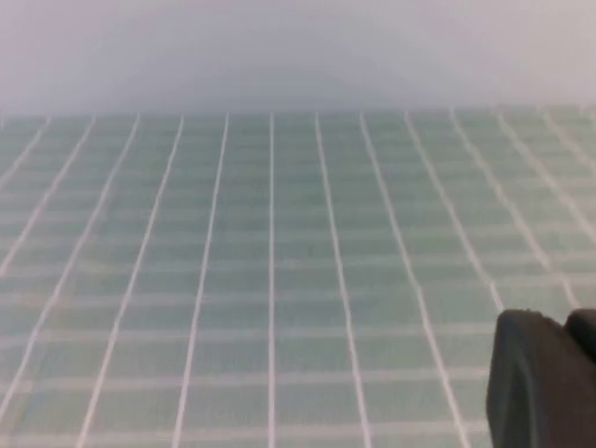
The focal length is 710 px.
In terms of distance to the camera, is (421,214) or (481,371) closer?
(481,371)

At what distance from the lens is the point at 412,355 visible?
16.09 inches

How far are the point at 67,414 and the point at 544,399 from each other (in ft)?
1.099

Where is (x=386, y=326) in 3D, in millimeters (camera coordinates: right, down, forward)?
(54, 62, 434)

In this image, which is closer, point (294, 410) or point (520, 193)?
point (294, 410)

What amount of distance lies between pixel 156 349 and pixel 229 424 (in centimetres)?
7.7

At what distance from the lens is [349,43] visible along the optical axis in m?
0.737

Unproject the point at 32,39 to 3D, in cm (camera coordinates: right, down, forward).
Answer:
(-27.5, -19.2, 73.2)

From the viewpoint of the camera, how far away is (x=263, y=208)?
0.576 meters

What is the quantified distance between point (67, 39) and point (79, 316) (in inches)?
15.45

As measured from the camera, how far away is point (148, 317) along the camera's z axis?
445mm

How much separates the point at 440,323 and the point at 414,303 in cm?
2.4

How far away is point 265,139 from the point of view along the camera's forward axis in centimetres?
71.0

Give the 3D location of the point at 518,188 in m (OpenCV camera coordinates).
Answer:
(0.184, -0.030, 0.598)

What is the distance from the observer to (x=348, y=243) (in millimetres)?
523

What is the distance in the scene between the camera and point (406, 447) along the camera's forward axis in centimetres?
34.7

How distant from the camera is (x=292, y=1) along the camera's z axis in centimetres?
71.3

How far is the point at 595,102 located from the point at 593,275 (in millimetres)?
362

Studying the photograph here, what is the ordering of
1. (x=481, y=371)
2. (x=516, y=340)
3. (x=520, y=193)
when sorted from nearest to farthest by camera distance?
(x=516, y=340)
(x=481, y=371)
(x=520, y=193)

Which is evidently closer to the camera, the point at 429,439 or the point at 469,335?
the point at 429,439

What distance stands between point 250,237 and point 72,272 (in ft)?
0.426

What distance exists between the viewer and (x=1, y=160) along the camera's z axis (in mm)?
676

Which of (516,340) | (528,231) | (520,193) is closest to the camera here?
(516,340)
